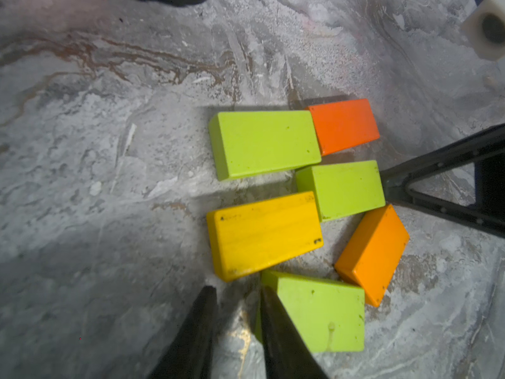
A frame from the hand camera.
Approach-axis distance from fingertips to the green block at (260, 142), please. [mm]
40 mm forward.
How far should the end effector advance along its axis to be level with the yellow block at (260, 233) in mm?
Roughly 13 mm.
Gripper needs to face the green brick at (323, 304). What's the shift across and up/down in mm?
It needs 41 mm to the right and 9 mm down.
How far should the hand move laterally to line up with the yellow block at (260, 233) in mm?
Around 10 mm to the right.
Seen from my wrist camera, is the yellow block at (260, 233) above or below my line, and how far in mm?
About 24 mm up.
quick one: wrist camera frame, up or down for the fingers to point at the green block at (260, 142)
Shift up.
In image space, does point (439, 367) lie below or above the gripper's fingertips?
Point (439, 367) appears below the gripper's fingertips in the shot.
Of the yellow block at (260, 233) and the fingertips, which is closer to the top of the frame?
The yellow block at (260, 233) is closer to the top edge than the fingertips.
